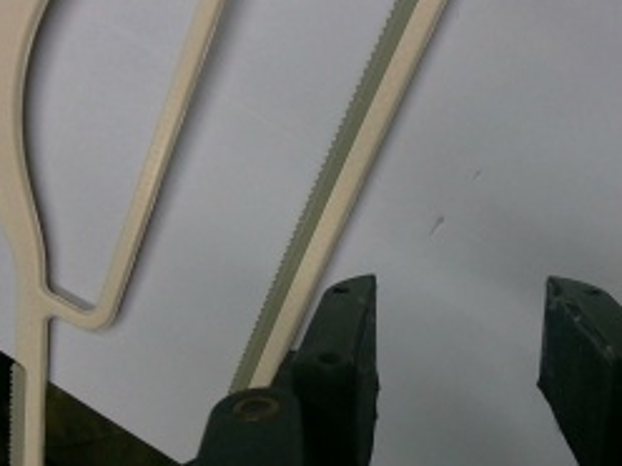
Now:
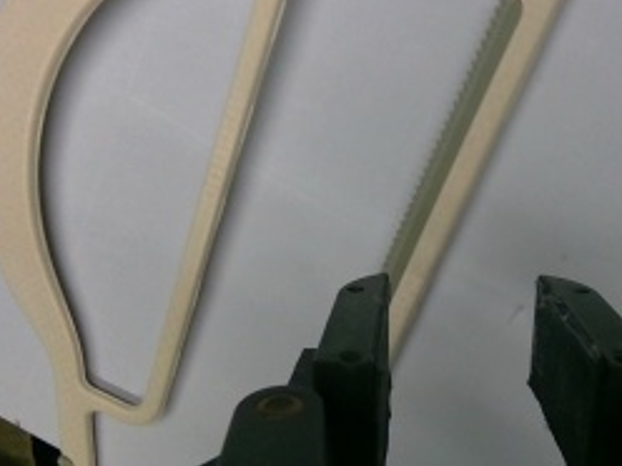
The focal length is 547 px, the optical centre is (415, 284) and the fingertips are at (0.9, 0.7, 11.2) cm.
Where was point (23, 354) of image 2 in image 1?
out of view
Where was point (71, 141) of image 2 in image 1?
[56, 60]
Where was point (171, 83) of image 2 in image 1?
[147, 14]
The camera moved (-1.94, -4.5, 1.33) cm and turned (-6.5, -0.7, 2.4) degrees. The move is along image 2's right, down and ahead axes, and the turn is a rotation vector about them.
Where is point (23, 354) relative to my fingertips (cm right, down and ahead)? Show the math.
In image 1: out of view, so can't triangulate
Estimated depth ≈ 17.1 cm
Right of the camera = (x − centre x) × depth / focal length = (23 − 415) × 17.1 / 547 = -12.3 cm
Down from the camera = (y − centre y) × depth / focal length = (354 − 284) × 17.1 / 547 = 2.2 cm
Offset = (right, down, depth) − fingertips = (-12.3, 2.2, 17.1) − (0.9, 0.7, 11.2) = (-13.2, 1.5, 5.9) cm
Would closing now pinch that exact spot? no
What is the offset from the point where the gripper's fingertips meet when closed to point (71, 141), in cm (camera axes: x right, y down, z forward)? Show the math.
In image 1: (56, 60)
Lens distortion: small
Without the rotation = (56, 60) rotated by (6.5, 0.7, -2.4) degrees = (36, 2)
Parallax in y = 2 − 141 = -139 px
Pixels from centre = 2 − 284 = -282 px
Depth = (focal length × move down − pixels from centre × move ahead) / parallax = (547 × (-4.5) − (-282) × 1.33) / (-139) = (-2461.5 − (-375.06)) / (-139) = -2086.44 / (-139) = 15.0 cm
Right of the camera = (x − centre x) × depth / focal length = (71 − 415) × 15.0 / 547 = -9.4 cm
Down from the camera = (y − centre y) × depth / focal length = (141 − 284) × 15.0 / 547 = -3.9 cm
Offset = (right, down, depth) − fingertips = (-9.4, -3.9, 15.0) − (0.9, 0.7, 11.2) = (-10.3, -4.6, 3.8) cm
Would closing now pinch that exact spot? no
